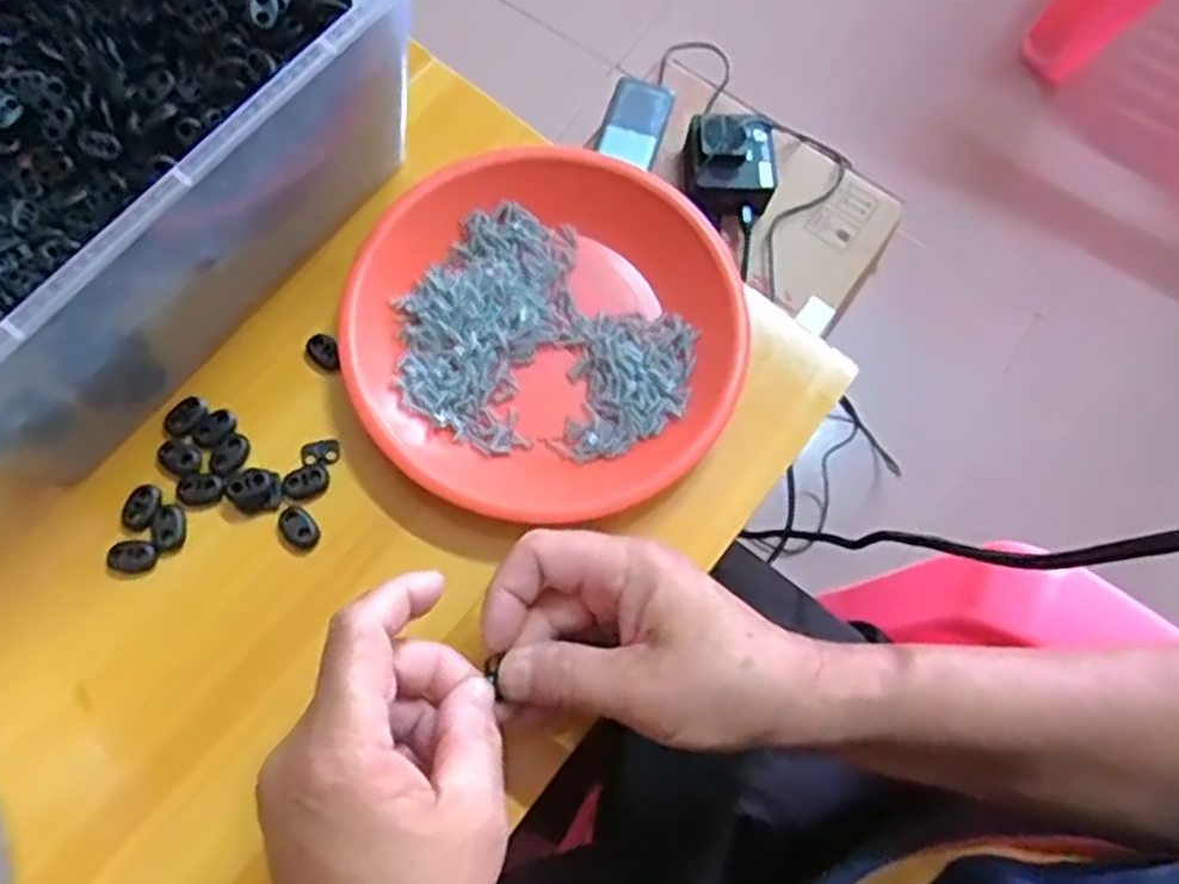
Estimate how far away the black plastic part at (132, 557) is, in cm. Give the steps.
Opposite edges: (105, 557), (159, 557)
Real span ≈ 2.5 cm
Span in pixels = 159 − 105 = 54 px
Focal length ≈ 870 px
Distance = focal length × real span ÷ span in pixels = 870 × 2.5 ÷ 54 = 40.3 cm
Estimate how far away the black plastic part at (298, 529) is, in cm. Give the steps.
Opposite edges: (298, 505), (298, 552)
Real span ≈ 2.2 cm
Span in pixels = 552 − 505 = 47 px
Distance = focal length × real span ÷ span in pixels = 870 × 2.2 ÷ 47 = 40.7 cm
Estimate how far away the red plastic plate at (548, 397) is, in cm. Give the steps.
Opposite edges: (339, 336), (748, 336)
Real span ≈ 20.4 cm
Span in pixels = 748 − 339 = 409 px
Distance = focal length × real span ÷ span in pixels = 870 × 20.4 ÷ 409 = 43.4 cm
